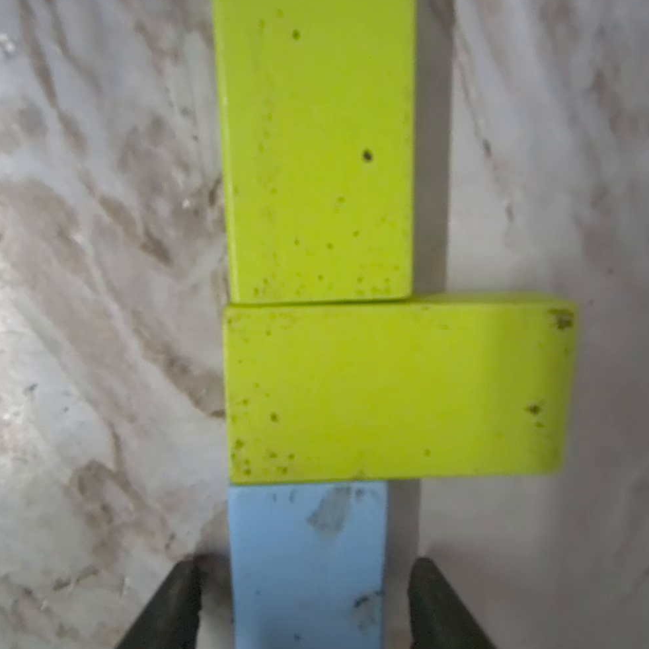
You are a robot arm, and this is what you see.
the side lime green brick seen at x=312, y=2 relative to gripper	right by 0.0cm, up by 9.9cm and forward by 1.5cm
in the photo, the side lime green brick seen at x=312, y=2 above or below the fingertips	above
